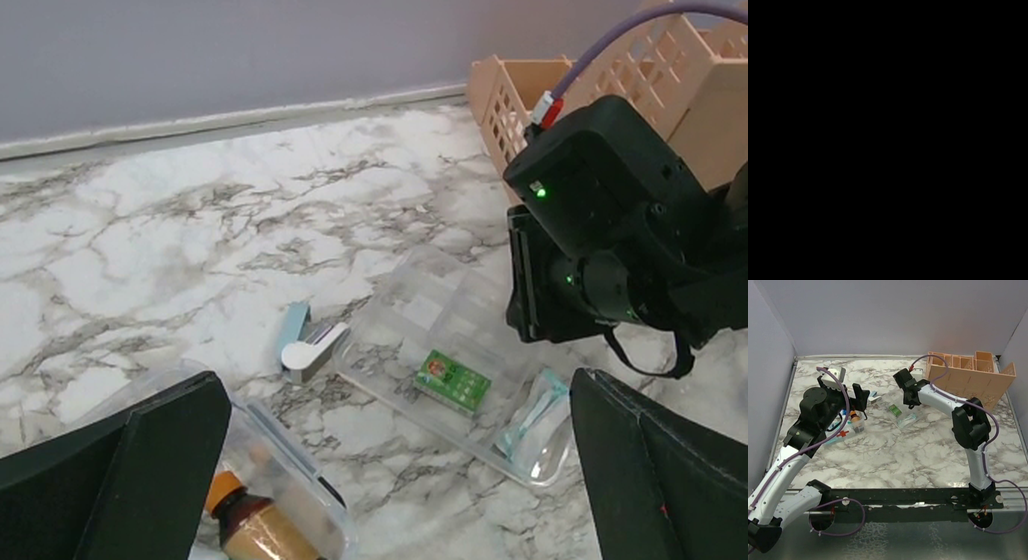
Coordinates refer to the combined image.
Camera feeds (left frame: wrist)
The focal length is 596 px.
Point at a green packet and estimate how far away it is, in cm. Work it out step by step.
Pixel: (453, 380)
Edges: (422, 366), (481, 399)
Apparent size = √((481 − 422)² + (399 − 366)²) = 68 px
Actual size ≈ 5.5 cm
Depth = focal length × actual size / apparent size = 596 × 5.5 / 68 = 48.2 cm
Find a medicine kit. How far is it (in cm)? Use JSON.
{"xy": [288, 501], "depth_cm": 39.3}
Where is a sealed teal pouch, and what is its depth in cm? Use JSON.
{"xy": [535, 422], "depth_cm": 48.9}
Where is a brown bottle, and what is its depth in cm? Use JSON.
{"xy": [273, 547], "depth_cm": 37.4}
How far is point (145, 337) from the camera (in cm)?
48.5
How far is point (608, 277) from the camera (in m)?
0.327
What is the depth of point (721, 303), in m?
0.272
